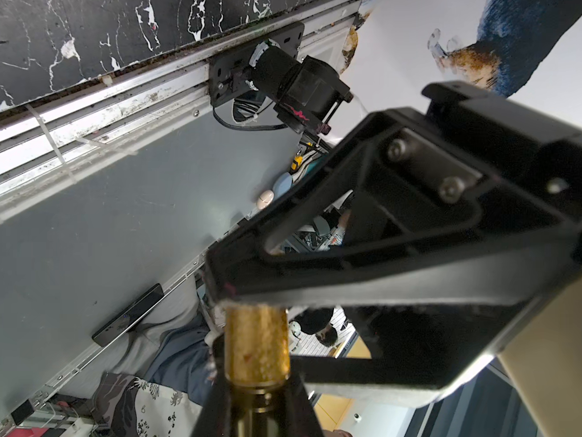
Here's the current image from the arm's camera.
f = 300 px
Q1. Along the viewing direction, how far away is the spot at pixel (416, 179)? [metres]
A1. 0.094m.

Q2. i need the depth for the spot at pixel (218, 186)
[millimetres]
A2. Maybe 587mm.

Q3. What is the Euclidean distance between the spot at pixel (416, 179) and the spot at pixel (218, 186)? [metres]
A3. 0.528m

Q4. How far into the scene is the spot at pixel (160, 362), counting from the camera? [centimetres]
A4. 84.6cm from the camera.

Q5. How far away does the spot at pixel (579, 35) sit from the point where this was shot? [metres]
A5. The depth is 0.471m.

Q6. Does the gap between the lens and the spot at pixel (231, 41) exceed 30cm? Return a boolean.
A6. True

